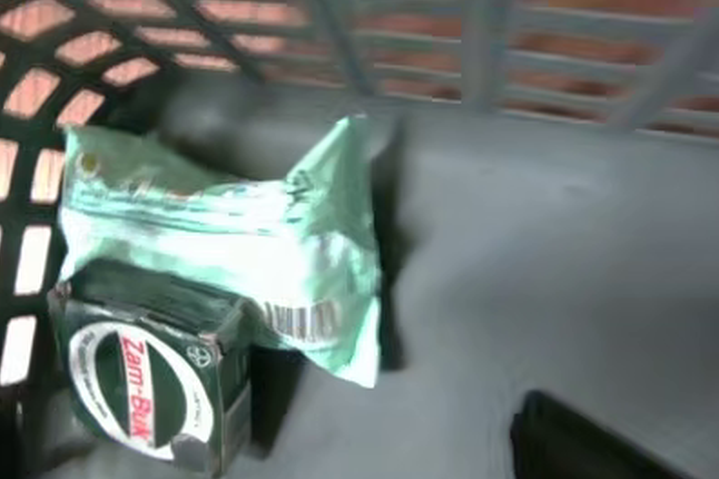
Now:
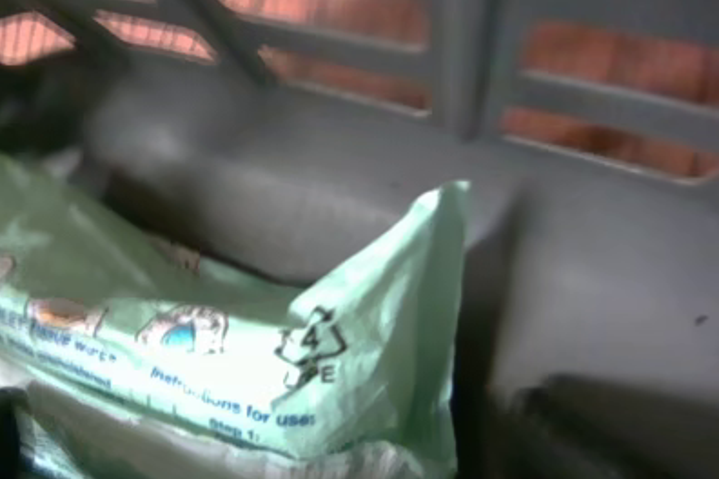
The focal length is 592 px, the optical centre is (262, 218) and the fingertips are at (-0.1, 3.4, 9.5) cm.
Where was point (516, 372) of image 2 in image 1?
[406, 214]
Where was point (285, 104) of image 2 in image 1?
[274, 91]
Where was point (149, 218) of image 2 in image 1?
[207, 161]
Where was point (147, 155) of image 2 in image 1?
[199, 127]
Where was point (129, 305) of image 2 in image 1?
[213, 187]
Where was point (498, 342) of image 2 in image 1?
[397, 200]
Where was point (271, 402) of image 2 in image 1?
[282, 214]
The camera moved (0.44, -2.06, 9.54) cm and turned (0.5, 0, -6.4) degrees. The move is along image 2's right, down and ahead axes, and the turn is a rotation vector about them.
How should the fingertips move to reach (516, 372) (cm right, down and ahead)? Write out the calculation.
Match in image 1: (406, 214)
Lens distortion: small
With the camera's turn undone = (406, 214) rotated by (-0.5, 0, 6.4) degrees = (405, 235)
Shift in y = 235 − 372 = -137 px
Pixels from centre = 235 − 218 = 17 px
Depth = (focal length × move down − pixels from centre × move ahead) / shift = (592 × (-2.06) − 17 × 9.54) / (-137) = (-1219.52 − 162.18) / (-137) = -1381.7 / (-137) = 10.1 cm
Right of the camera = (x − centre x) × depth / focal length = (516 − 262) × 10.1 / 592 = 4.3 cm
Down from the camera = (y − centre y) × depth / focal length = (372 − 218) × 10.1 / 592 = 2.6 cm
Offset = (right, down, depth) − fingertips = (4.3, 2.6, 10.1) − (-0.1, 3.4, 9.5) = (4.4, -0.8, 0.6) cm
Between the fingers? maybe
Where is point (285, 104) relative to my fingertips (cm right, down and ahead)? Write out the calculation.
Match in image 1: (274, 91)
Lens distortion: small
With the camera's turn undone = (274, 91) rotated by (-0.5, 0, 6.4) degrees = (288, 99)
Shift in y = 99 − 104 = -5 px, too small to triangulate
Depth ≈ 11.0 cm
Right of the camera = (x − centre x) × depth / focal length = (285 − 262) × 11.0 / 592 = 0.4 cm
Down from the camera = (y − centre y) × depth / focal length = (104 − 218) × 11.0 / 592 = -2.1 cm
Offset = (right, down, depth) − fingertips = (0.4, -2.1, 11.0) − (-0.1, 3.4, 9.5) = (0.5, -5.5, 1.5) cm
Between the fingers? no
